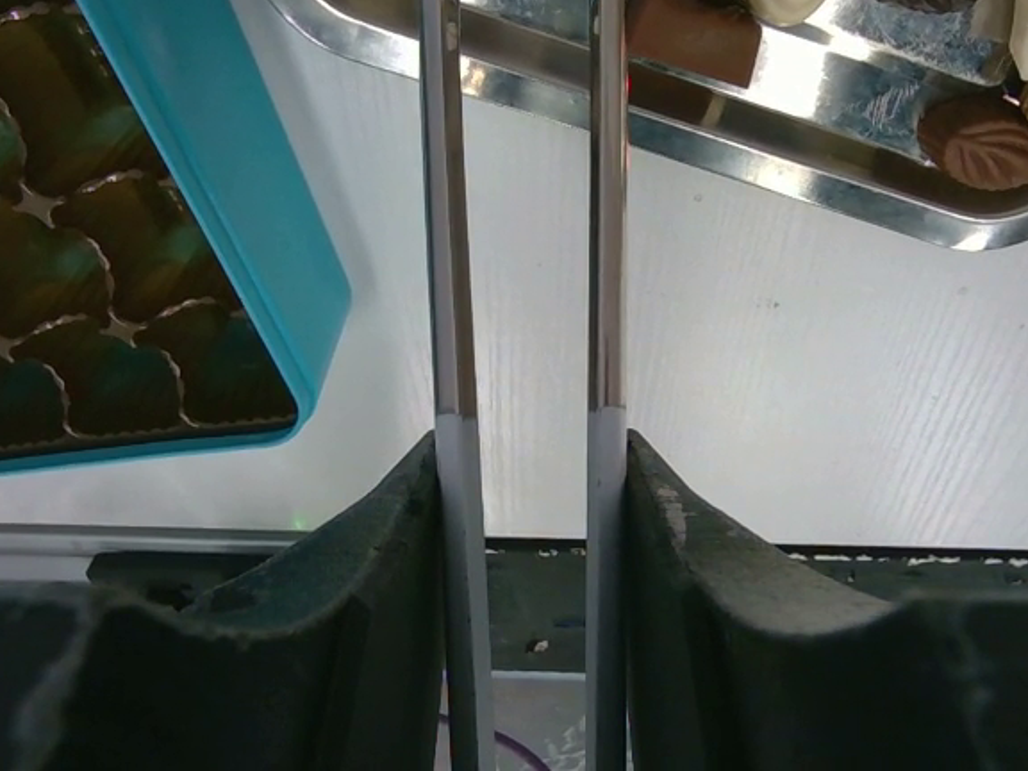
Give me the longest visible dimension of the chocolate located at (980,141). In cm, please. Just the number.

3.4

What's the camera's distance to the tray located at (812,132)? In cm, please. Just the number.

23.0

